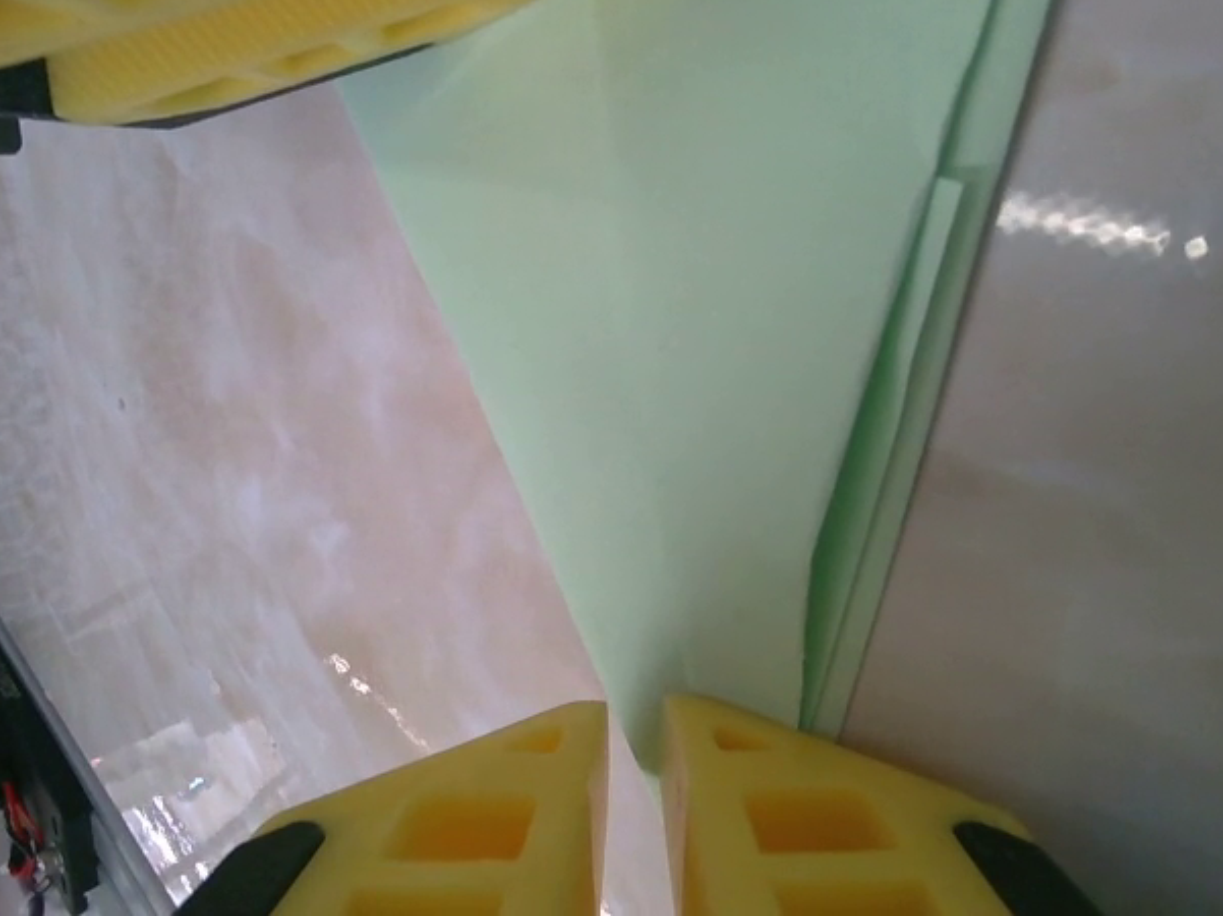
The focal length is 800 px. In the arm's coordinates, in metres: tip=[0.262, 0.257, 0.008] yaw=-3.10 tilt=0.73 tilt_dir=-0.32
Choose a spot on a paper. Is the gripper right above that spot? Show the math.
Paper: pixel (662, 184)
Where the gripper would land: (656, 729)
Error right in the image ≈ 0.002 m
Error up in the image ≈ 0.062 m
Image right, in the arm's axes = (cos(yaw), sin(yaw)) = (cos(-3.10), sin(-3.10)) = (-0.999, -0.042)
Image up, in the arm's axes = (-sin(yaw), cos(yaw)) = (0.042, -0.999)
Move = error right × image right + error up × image up = 0.002 × (-0.999, -0.042) + 0.062 × (0.042, -0.999) = (0.001, -0.062) m
Goal = tip + move = (0.262, 0.257) + (0.001, -0.062) = (0.263, 0.195) m
Length of the move = √(0.001² + (-0.062)²) = 0.062 m
Lined up (within 0.02 m)? 0.062 ≥ 0.02, so no
